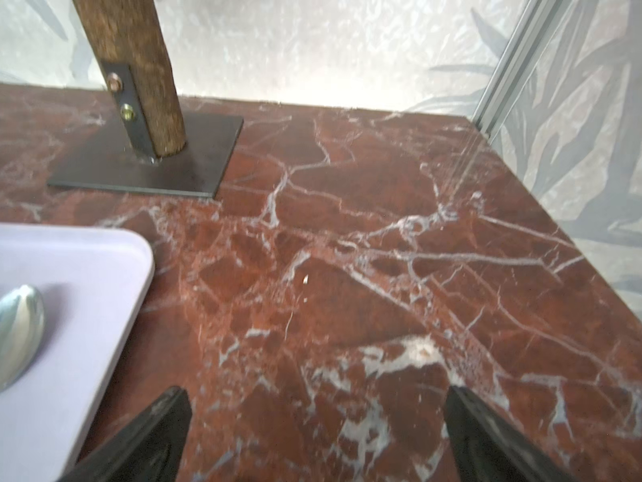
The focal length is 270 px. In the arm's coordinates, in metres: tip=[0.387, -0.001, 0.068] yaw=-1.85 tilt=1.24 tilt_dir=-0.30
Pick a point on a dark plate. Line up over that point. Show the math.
Dark plate: pixel (189, 167)
Where the gripper would land: (311, 435)
Error right in the picture ≈ -0.127 m
Error up in the picture ≈ 0.204 m
Picture right, in the arm's axes = (cos(yaw), sin(yaw)) = (cos(-1.85), sin(-1.85)) = (-0.276, -0.961)
Picture up, in the arm's axes = (-sin(yaw), cos(yaw)) = (0.961, -0.276)
Move = error right · picture right + error up · picture up = -0.127 · (-0.276, -0.961) + 0.204 · (0.961, -0.276) = (0.231, 0.066) m
New position = tip + move = (0.387, -0.001) + (0.231, 0.066) = (0.618, 0.065) m
Distance to move = √(0.231² + 0.066²) = 0.240 m
Lined up already (within 0.02 m)? 0.240 ≥ 0.02, so no
